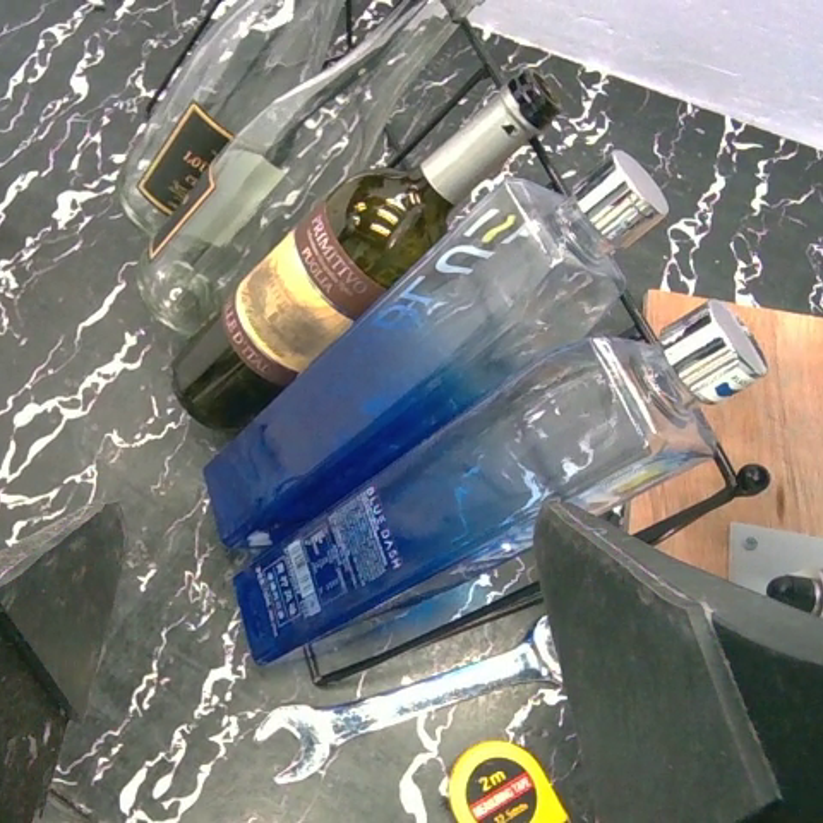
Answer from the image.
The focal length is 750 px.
end effector lateral offset to the yellow tape measure: Right by 94 millimeters.
end effector lateral offset to the dark wine bottle at pixel (374,227): Right by 25 millimeters.
end effector lateral offset to the wine rack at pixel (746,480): Right by 166 millimeters.
end effector lateral offset to the wrench: Left by 6 millimeters.
the dark wine bottle at pixel (374,227) depth from viewpoint: 401 millimeters.
